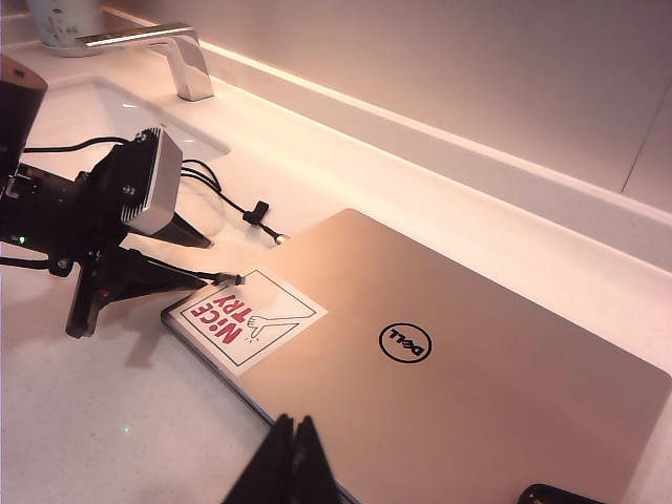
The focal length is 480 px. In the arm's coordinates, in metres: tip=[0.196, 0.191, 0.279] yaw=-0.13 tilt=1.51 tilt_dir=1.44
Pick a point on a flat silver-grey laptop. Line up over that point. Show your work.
Flat silver-grey laptop: pixel (461, 419)
Where the gripper would land: below the image
Error right in the image ≈ 0.097 m
Error up in the image ≈ 0.139 m
Image right, in the arm's axes = (cos(yaw), sin(yaw)) = (cos(-0.13), sin(-0.13)) = (0.992, -0.130)
Image up, in the arm's axes = (-sin(yaw), cos(yaw)) = (0.130, 0.992)
Move = error right × image right + error up × image up = 0.097 × (0.992, -0.130) + 0.139 × (0.130, 0.992) = (0.114, 0.125) m
Goal = tip + move = (0.196, 0.191) + (0.114, 0.125) = (0.310, 0.316) m
Distance to move = √(0.114² + 0.125²) = 0.169 m
Already lined up (within 0.02 m)? 0.169 ≥ 0.02, so no
